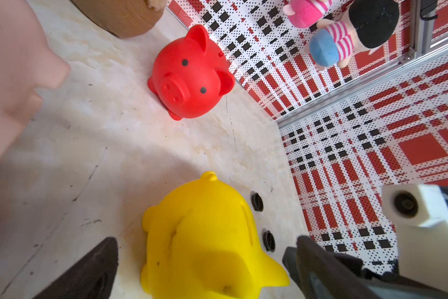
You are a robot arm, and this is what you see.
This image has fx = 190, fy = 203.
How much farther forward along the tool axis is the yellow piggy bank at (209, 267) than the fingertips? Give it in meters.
0.011 meters
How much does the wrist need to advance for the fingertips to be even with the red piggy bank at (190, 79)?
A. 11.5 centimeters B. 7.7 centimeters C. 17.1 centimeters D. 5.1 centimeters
C. 17.1 centimeters
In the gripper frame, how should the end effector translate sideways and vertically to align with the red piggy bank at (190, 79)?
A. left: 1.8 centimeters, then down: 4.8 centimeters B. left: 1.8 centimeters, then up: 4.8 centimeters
B. left: 1.8 centimeters, then up: 4.8 centimeters
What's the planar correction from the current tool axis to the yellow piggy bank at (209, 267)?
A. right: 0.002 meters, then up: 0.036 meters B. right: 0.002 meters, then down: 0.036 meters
B. right: 0.002 meters, then down: 0.036 meters
